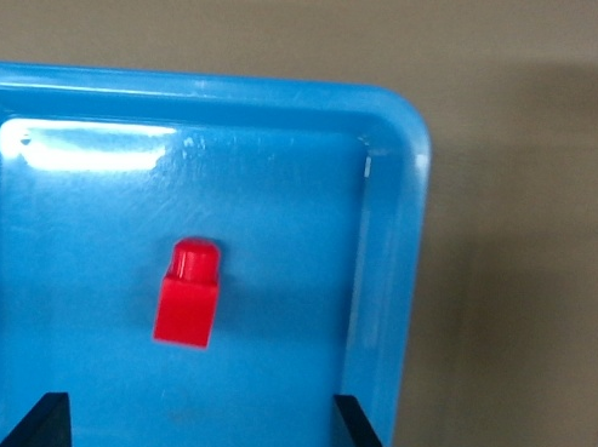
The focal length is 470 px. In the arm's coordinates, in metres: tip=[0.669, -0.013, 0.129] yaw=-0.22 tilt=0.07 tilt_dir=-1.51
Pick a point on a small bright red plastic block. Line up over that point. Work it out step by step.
Small bright red plastic block: at (188, 294)
Spot straight below the gripper: (207, 332)
Gap right in the image: about -0.010 m
Gap up in the image: about 0.021 m
Image right, in the arm's axes = (cos(yaw), sin(yaw)) = (cos(-0.22), sin(-0.22)) = (0.976, -0.218)
Image up, in the arm's axes = (-sin(yaw), cos(yaw)) = (0.218, 0.976)
Move = gap right * image right + gap up * image up = -0.010 * (0.976, -0.218) + 0.021 * (0.218, 0.976) = (-0.005, 0.023) m
New position = tip + move = (0.669, -0.013) + (-0.005, 0.023) = (0.664, 0.010) m
Length of the move = sqrt((-0.005)^2 + 0.023^2) = 0.024 m
Lined up already (within 0.02 m)? 0.024 >= 0.02, so no
